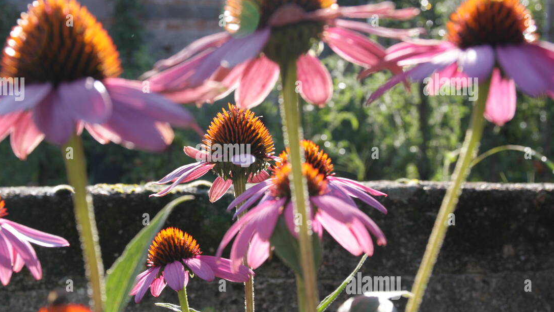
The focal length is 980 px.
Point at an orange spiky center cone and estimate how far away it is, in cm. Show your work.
Location: (59, 44)
Opposite edges: (6, 42), (116, 48)
Size in pixels = √((116 − 6)² + (48 − 42)²) = 110 px
Real size ≈ 3.6 cm
Distance from the camera = focal length × real size ÷ size in pixels = 980 × 3.6 ÷ 110 = 32.1 cm
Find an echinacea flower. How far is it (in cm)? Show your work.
Location: (274, 35)
Opposite edges: (149, 79), (415, 8)
Size in pixels = √((415 − 149)² + (79 − 8)²) = 275 px
Real size ≈ 9.3 cm
Distance from the camera = focal length × real size ÷ size in pixels = 980 × 9.3 ÷ 275 = 33.1 cm
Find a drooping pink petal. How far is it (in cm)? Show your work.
Location: (147, 102)
Opposite edges: (103, 81), (201, 132)
Size in pixels = √((201 − 103)² + (132 − 81)²) = 110 px
Real size ≈ 3.2 cm
Distance from the camera = focal length × real size ÷ size in pixels = 980 × 3.2 ÷ 110 = 28.5 cm
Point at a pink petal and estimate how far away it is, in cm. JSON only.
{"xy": [33, 234], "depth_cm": 40.5}
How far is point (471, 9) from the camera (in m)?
0.328
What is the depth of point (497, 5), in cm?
32.5
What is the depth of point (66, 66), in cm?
31.0
